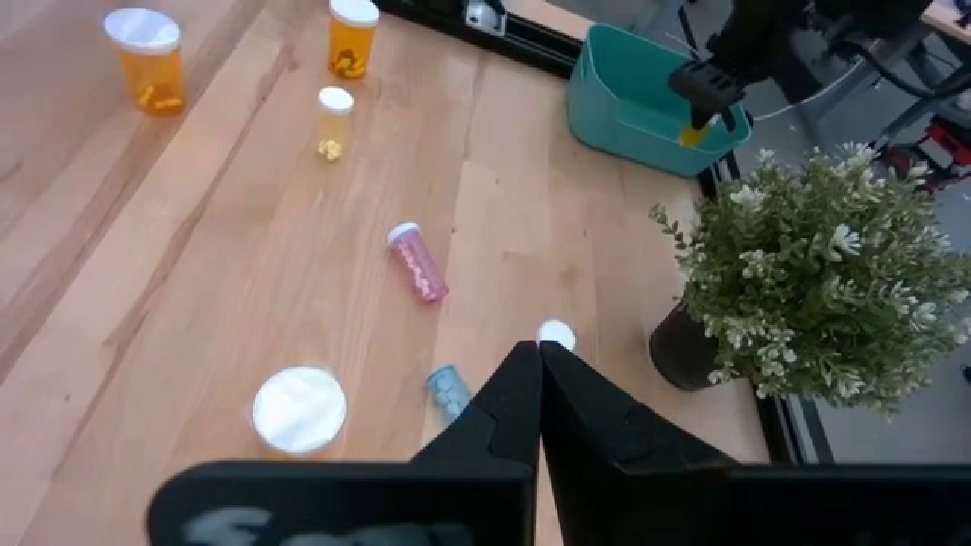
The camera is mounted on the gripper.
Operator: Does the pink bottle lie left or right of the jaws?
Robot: left
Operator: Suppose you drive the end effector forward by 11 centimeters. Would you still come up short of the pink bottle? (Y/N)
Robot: Y
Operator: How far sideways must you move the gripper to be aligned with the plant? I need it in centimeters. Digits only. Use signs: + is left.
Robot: -18.4
